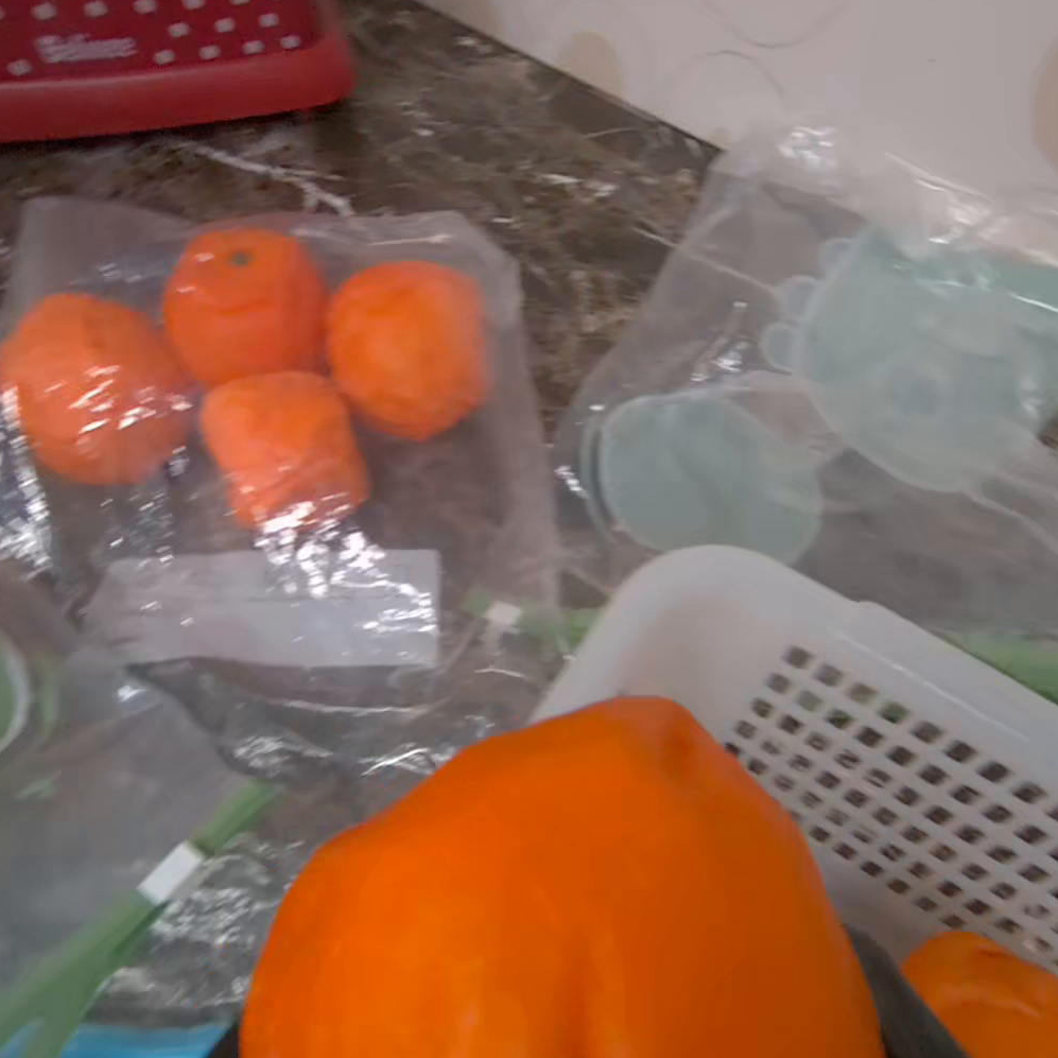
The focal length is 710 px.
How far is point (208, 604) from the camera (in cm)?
30.3
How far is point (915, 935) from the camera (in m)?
0.256
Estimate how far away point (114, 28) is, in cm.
38.2
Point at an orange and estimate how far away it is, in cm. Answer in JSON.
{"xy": [408, 339], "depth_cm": 30.3}
